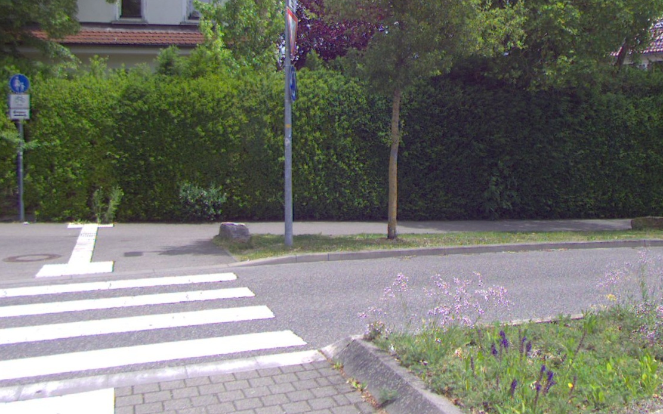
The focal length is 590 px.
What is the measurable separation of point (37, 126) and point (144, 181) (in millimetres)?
2585

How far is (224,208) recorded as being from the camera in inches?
561

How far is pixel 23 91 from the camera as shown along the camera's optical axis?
1363cm

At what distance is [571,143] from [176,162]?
9858 mm

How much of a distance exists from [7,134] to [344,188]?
7587mm

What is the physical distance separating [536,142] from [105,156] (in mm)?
10426

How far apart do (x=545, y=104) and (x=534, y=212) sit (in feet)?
8.87

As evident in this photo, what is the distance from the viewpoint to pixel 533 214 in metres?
14.7

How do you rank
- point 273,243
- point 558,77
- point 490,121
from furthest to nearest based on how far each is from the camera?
point 490,121, point 558,77, point 273,243

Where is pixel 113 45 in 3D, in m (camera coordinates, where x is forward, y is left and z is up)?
(18.92, 6.94, 4.98)

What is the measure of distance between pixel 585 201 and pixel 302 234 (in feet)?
26.0

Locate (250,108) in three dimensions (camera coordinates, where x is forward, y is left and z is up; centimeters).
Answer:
(1386, 189, 223)

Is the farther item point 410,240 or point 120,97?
point 120,97

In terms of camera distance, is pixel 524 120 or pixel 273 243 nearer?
pixel 273 243

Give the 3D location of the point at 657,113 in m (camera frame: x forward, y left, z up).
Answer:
(15.04, -8.73, 2.38)

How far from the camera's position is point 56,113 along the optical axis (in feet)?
44.6

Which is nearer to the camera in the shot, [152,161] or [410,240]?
[410,240]

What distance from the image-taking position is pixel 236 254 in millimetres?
8902

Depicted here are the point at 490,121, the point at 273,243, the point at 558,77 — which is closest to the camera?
the point at 273,243

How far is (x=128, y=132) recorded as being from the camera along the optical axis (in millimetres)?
13708

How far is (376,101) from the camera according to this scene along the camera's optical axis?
14100 millimetres

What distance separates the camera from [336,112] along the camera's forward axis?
45.9 feet

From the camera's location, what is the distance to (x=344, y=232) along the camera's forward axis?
1159cm
